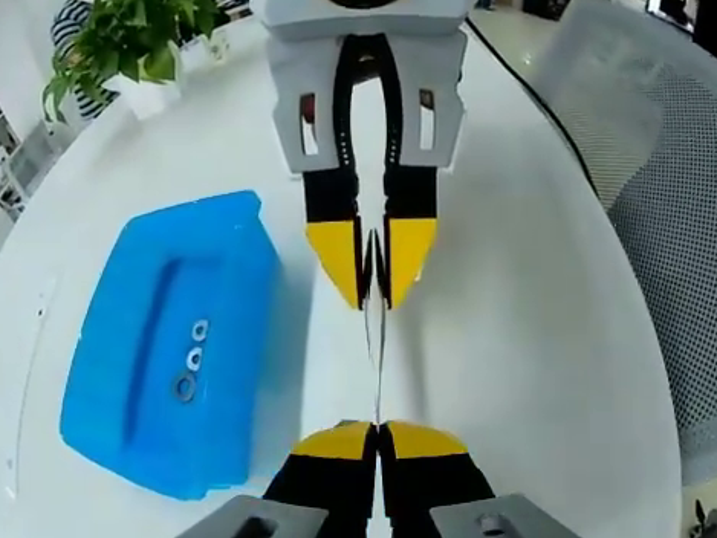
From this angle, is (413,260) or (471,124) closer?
(413,260)

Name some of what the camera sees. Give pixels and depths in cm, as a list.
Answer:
- tweezers (381, 353): 16.5 cm

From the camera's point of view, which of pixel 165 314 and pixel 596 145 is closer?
pixel 165 314

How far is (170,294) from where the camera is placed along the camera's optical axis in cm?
21.7

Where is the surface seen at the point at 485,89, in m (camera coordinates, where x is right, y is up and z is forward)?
(0.145, 0.213, 0.316)

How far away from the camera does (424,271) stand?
192 millimetres

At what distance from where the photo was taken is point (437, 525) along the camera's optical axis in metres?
0.047

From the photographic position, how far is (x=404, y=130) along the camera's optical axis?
0.122m

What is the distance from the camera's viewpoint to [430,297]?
18.2cm

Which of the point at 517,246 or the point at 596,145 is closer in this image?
the point at 517,246

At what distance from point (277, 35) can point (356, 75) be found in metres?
0.049

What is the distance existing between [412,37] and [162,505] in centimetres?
27.7

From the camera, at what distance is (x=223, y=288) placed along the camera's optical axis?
0.145 m

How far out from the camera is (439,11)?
0.080 m

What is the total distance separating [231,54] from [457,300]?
0.839 meters

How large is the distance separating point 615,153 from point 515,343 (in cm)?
24.4

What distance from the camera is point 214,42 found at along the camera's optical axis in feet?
1.754

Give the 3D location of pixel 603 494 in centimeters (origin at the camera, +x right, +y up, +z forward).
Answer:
(12.1, -11.4, 9.6)
